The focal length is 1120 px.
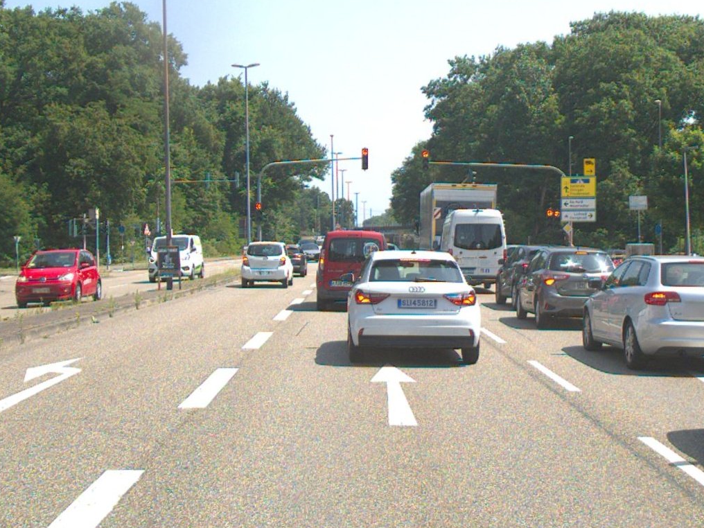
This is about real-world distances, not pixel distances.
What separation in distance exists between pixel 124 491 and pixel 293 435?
2.24 metres

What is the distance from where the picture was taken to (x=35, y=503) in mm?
6559

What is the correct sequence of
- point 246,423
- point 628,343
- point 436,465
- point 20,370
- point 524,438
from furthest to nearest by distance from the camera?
1. point 628,343
2. point 20,370
3. point 246,423
4. point 524,438
5. point 436,465

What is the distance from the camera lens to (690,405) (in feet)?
35.8

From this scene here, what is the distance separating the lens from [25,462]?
25.4ft

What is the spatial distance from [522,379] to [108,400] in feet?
15.2

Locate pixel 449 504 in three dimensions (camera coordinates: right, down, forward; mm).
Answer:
(573, 1353, 6602)

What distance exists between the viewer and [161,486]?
23.2ft

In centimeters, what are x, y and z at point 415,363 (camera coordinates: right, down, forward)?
(82, 121, 1439)

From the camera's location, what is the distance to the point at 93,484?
708cm

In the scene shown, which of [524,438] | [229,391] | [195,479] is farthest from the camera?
[229,391]

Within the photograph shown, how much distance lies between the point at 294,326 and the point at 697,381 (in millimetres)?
9411

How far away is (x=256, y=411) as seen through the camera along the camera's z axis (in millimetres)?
10174

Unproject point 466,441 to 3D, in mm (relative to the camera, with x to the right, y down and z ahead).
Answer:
(887, 1309, 8653)

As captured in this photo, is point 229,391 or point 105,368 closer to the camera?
point 229,391

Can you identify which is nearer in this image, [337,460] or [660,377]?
[337,460]

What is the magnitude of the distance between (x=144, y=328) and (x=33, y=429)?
33.7ft

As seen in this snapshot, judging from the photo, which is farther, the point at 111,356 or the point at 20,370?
the point at 111,356

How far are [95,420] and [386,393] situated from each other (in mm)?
2995

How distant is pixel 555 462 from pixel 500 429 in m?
1.41

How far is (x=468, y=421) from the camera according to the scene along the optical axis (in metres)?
9.59

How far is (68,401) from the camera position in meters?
10.8

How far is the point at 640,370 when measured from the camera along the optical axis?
13.8 m
